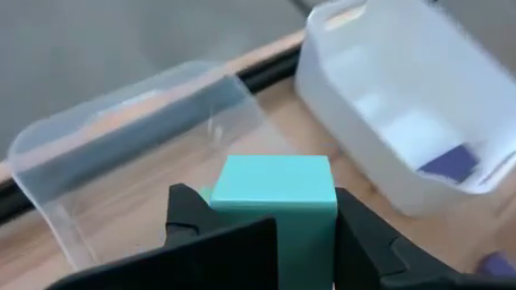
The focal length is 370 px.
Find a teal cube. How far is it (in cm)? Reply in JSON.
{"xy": [278, 186], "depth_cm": 9.4}
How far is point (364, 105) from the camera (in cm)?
36.9
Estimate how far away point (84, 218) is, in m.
0.258
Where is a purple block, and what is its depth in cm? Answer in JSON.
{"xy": [495, 265], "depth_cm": 30.3}
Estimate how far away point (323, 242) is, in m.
0.091
